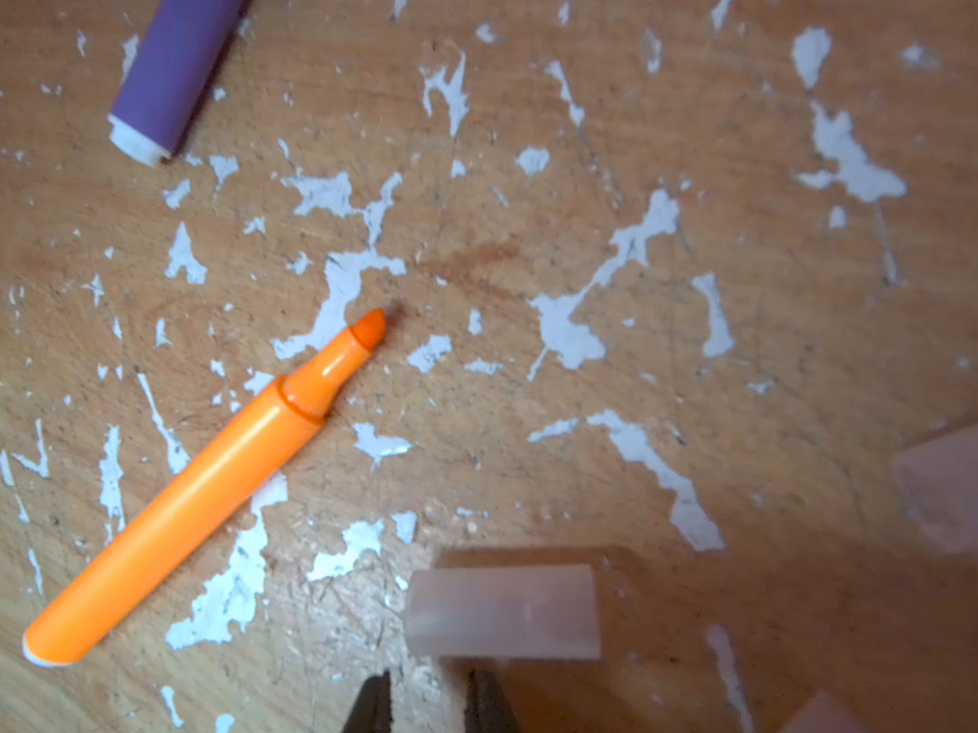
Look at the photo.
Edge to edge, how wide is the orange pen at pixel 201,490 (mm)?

I'd say 15 mm.

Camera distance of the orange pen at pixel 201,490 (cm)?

It's roughly 12.0 cm from the lens.

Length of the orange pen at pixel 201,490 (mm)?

It comes to about 121 mm.

